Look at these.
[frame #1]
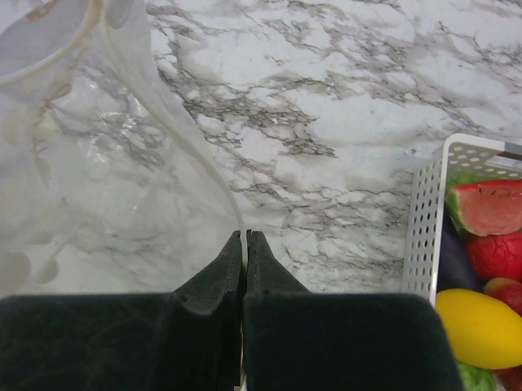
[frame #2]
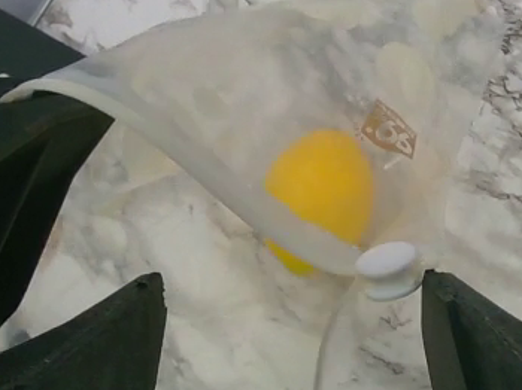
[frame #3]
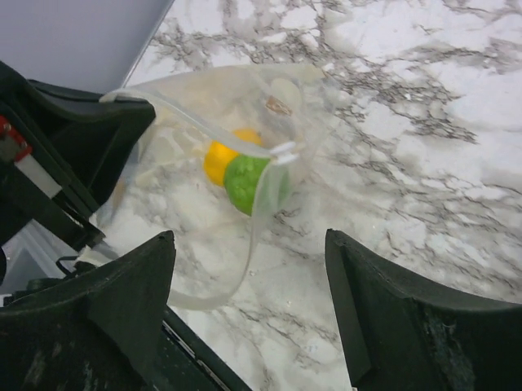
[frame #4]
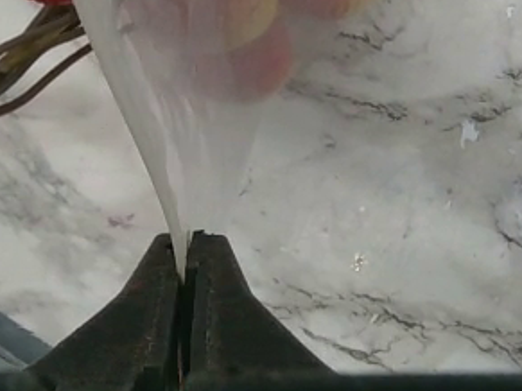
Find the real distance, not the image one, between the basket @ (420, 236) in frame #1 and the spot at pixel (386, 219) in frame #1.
Approximately 0.052 metres.
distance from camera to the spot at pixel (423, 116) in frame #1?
The depth is 0.427 metres.
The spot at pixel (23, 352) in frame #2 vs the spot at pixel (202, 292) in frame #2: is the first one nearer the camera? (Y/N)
Y
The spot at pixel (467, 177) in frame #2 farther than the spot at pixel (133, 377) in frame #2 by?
Estimated 0.235 metres.
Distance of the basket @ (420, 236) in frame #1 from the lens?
0.351 metres.
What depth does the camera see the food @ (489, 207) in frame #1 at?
It's about 0.311 metres away.
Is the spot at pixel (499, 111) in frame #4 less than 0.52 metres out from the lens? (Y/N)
Y
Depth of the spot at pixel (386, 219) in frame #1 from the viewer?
About 0.396 metres.
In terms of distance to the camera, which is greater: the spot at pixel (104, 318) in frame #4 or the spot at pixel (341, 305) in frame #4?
the spot at pixel (341, 305) in frame #4
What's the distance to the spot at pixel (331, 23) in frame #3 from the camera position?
It's roughly 0.439 metres from the lens.
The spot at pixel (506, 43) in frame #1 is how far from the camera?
0.456 metres or so.
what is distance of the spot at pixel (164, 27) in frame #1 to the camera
Around 0.436 metres.
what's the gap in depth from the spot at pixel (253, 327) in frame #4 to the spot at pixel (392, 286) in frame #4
Something like 0.181 metres.
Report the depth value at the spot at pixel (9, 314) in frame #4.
The depth is 0.346 metres.
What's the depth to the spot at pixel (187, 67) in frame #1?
0.425 metres or so.
